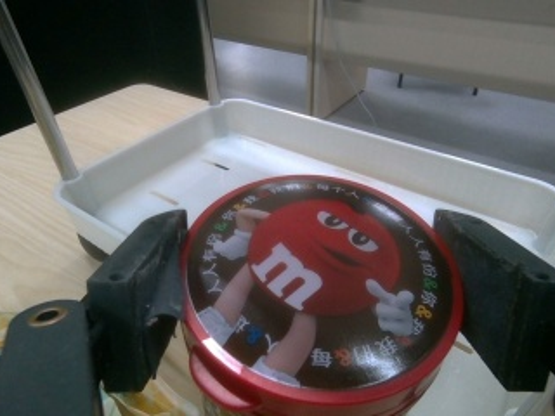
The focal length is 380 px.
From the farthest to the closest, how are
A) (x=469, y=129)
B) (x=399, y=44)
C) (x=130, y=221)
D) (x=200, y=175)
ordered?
(x=469, y=129), (x=399, y=44), (x=200, y=175), (x=130, y=221)

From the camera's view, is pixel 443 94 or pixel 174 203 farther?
pixel 443 94

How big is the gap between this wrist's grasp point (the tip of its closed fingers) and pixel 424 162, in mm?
232

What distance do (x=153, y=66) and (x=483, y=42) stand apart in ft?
3.714

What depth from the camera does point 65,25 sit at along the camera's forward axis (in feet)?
3.066

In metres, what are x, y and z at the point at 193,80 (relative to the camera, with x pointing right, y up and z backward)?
(-0.281, 0.426, -1.257)

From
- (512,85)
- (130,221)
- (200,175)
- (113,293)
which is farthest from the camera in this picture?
(512,85)

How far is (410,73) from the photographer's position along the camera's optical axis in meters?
1.508

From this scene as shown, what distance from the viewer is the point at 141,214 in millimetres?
310

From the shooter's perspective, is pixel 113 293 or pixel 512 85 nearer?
pixel 113 293

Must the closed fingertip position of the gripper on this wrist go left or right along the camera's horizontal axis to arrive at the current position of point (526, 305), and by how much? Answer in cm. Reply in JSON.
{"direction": "right", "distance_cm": 3.7}

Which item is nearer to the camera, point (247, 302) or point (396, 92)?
point (247, 302)

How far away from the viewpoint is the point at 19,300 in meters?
0.292

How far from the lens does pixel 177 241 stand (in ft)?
0.293

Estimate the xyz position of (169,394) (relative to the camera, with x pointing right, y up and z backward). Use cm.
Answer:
(-6.6, -11.3, -22.7)

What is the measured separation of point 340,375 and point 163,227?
48mm

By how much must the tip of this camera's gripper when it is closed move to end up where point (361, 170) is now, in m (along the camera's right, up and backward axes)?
(0.070, 0.041, -0.237)

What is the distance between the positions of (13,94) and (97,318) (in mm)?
1022

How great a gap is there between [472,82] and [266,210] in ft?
5.124

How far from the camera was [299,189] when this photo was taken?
0.108 meters

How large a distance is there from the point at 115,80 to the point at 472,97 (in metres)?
1.791

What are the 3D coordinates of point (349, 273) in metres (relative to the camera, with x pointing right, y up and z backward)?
(0.016, -0.015, -0.085)

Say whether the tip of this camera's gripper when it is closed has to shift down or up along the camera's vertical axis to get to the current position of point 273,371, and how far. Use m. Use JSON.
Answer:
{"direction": "down", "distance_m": 0.023}

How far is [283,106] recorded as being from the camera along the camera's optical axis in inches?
77.69

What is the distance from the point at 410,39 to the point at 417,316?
5.189ft

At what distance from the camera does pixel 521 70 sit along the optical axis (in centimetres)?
128.9

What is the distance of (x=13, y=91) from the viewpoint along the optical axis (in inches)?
33.76
